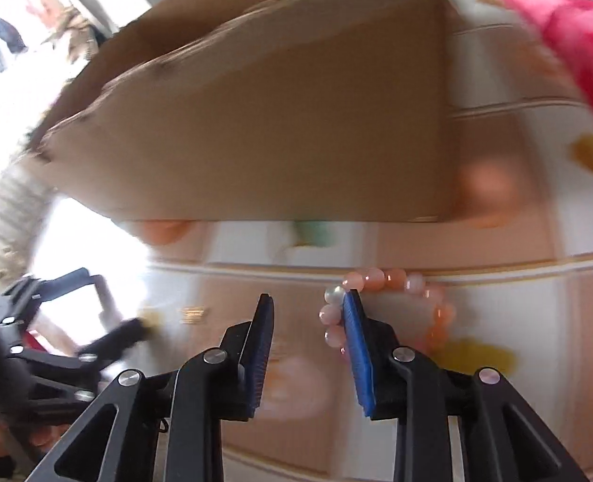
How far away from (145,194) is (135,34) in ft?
0.847

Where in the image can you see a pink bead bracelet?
[398,282]

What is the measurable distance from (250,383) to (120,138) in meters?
0.093

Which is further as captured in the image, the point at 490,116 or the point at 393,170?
the point at 490,116

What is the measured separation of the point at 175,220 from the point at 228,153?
0.114 metres

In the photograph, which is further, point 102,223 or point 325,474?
point 102,223

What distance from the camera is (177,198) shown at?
0.134 metres

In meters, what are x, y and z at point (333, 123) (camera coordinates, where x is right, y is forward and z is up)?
(0.009, 0.069, 0.030)

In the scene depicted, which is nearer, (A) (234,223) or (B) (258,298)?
(B) (258,298)

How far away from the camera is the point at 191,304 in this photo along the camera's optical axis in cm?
15.2

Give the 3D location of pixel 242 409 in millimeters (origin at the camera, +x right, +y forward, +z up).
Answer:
(-13, 61, -41)

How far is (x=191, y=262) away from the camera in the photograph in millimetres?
166

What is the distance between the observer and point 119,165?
0.109 m

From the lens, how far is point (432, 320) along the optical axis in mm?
103

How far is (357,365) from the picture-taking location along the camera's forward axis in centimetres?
7.8

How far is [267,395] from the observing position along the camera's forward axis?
11.6 cm

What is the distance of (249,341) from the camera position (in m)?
0.084

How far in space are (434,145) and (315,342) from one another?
0.297 ft
